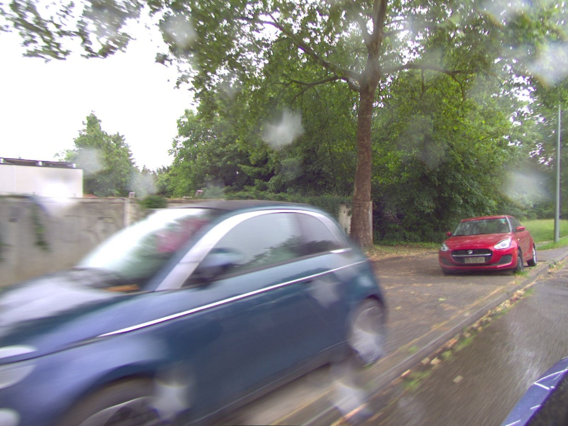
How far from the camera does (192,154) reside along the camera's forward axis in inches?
1417

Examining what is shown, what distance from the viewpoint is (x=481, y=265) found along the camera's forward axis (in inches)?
338

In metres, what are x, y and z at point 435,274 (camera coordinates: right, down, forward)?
(3.80, 1.49, 9.20)

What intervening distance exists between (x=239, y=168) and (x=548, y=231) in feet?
121

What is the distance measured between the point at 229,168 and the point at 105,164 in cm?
1795

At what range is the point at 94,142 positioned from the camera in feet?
129

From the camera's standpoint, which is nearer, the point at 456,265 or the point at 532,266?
the point at 456,265

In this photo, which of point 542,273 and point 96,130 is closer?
point 542,273

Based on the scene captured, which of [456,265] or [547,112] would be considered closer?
[456,265]

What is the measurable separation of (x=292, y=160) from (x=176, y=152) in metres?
17.7

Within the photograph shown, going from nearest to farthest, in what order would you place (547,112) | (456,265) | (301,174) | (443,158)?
(456,265)
(443,158)
(301,174)
(547,112)

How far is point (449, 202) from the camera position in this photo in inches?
873

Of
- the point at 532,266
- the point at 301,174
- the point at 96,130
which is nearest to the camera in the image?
the point at 532,266

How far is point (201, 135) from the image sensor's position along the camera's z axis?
37278 mm

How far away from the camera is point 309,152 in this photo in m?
23.7

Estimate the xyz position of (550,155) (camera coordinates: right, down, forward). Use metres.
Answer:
(25.26, -5.31, 35.26)

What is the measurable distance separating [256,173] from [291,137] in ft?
23.2

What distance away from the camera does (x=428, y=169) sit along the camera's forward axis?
18921 millimetres

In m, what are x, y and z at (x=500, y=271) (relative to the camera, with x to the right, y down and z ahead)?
(5.23, 1.35, 8.92)

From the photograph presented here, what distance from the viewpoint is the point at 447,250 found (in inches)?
352

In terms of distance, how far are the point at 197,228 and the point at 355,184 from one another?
12522 mm

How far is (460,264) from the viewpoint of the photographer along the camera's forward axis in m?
8.85

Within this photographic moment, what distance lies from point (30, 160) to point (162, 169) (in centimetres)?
3578
